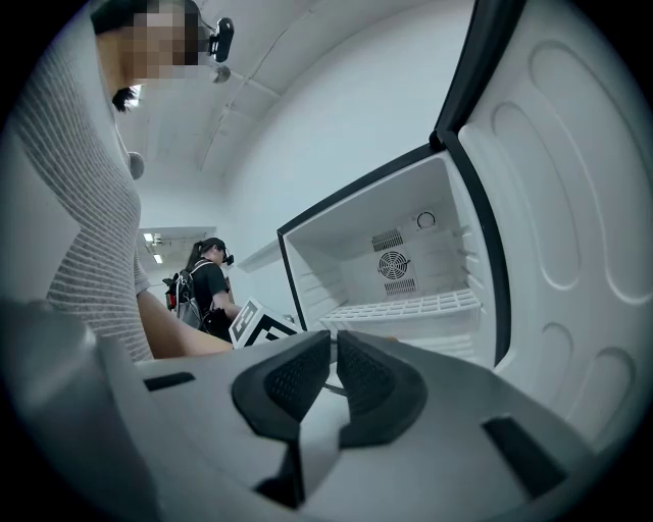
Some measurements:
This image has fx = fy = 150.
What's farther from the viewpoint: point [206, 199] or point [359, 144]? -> Point [206, 199].
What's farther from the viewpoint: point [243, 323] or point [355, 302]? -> Point [355, 302].
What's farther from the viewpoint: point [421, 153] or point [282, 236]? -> Point [282, 236].
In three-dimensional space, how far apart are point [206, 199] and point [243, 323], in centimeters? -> Roughly 279.3 centimeters.
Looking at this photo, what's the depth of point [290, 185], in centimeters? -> Roughly 128.2 centimeters.
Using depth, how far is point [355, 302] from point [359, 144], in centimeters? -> Roughly 97.3 centimeters.
